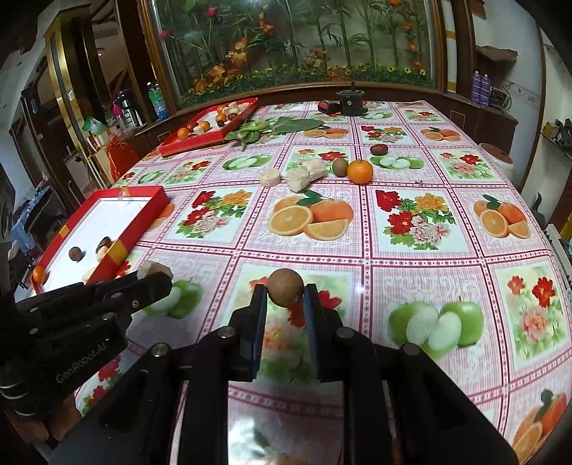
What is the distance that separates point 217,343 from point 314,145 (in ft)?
1.17

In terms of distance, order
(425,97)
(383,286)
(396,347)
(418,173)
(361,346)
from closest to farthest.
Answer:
1. (361,346)
2. (396,347)
3. (383,286)
4. (418,173)
5. (425,97)

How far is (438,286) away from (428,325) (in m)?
0.04

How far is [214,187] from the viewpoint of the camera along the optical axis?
312 mm

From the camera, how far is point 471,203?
0.19 m

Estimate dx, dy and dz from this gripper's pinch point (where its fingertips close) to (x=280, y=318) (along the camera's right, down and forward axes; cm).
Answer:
(-0.4, 2.6, 3.0)

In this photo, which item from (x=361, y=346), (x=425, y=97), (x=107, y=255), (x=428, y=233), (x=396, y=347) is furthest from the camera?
(x=425, y=97)

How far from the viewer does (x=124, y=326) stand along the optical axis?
0.08 meters

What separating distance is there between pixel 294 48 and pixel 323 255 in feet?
4.47

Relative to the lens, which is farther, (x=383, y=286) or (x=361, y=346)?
(x=383, y=286)

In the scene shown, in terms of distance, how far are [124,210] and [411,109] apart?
0.69m

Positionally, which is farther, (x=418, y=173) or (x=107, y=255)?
(x=418, y=173)

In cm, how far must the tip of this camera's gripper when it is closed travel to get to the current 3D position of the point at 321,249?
8.2

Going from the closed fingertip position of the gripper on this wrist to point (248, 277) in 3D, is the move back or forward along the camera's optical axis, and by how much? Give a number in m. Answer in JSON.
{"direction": "forward", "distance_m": 0.061}

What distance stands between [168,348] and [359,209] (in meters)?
0.22

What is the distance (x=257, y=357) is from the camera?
0.240 feet

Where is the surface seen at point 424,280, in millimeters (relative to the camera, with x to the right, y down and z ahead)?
(119, 37, 155)

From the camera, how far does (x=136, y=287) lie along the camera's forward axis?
0.378 ft

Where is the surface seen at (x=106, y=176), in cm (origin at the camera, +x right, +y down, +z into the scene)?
(-134.7, -45.2, 123.2)

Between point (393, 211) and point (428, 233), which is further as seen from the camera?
point (393, 211)

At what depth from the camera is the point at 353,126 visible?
0.41m

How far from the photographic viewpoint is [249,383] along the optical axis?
0.410 feet

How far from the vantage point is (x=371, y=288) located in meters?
0.16

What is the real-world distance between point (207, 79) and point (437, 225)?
152.0cm

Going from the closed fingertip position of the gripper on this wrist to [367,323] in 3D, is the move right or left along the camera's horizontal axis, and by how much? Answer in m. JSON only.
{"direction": "right", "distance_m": 0.060}

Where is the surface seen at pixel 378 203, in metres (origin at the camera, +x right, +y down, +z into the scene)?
(0.107, -0.036, 0.229)

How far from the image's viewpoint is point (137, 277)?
0.442ft
